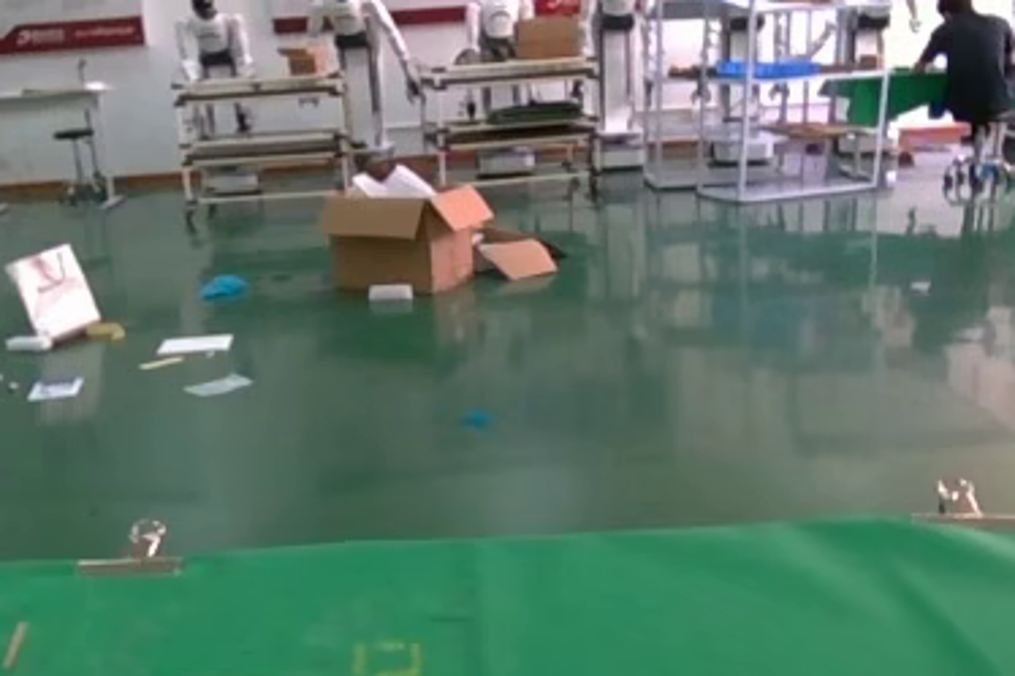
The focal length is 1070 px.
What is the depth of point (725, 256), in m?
5.22
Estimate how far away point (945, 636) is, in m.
0.61
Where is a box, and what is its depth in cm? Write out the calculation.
Position in the image: (386, 240)
Opposite edges: (333, 247), (471, 238)
Span in the image = sqrt((471 - 333)^2 + (247 - 238)^2) = 138 px
Real span ≈ 59.0 cm
Depth = focal length * real span / span in the image = 1070 * 59.0 / 138 = 457.5 cm
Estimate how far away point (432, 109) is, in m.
7.04
